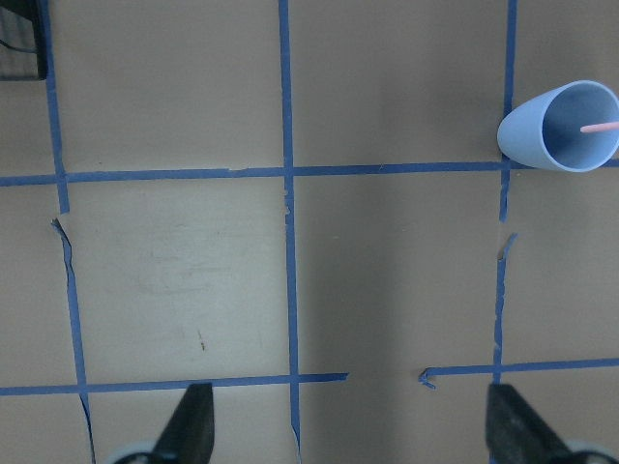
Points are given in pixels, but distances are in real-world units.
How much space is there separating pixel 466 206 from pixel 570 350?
226mm

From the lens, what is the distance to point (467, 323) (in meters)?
0.54

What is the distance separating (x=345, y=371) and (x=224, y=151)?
29.3 centimetres

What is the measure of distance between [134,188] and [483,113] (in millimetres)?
388

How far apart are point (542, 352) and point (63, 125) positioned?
1.982 feet

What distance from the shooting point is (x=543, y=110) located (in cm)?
39.5

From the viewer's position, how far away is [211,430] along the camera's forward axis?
5.09 inches

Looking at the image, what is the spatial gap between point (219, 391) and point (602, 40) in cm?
58.4

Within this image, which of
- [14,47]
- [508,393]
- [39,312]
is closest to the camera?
[508,393]

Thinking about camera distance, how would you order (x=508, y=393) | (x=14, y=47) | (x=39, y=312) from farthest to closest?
(x=39, y=312) > (x=14, y=47) > (x=508, y=393)

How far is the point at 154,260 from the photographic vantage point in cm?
50.6

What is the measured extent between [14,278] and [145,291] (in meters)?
0.14

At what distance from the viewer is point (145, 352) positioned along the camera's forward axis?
1.723ft

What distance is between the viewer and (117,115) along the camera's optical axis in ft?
1.56

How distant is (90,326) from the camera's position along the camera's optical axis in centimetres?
51.6

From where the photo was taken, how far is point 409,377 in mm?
548

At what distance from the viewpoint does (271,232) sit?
507 millimetres

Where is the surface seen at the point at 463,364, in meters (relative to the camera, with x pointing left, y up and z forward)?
(-0.177, -0.162, 0.548)

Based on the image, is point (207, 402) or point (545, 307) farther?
point (545, 307)

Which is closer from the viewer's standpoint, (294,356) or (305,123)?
(305,123)

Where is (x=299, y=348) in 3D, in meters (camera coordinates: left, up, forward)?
(0.022, -0.139, 0.534)

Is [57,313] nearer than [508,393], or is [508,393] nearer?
[508,393]

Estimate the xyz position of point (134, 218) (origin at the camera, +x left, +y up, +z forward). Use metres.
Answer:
(0.201, 0.013, 0.497)
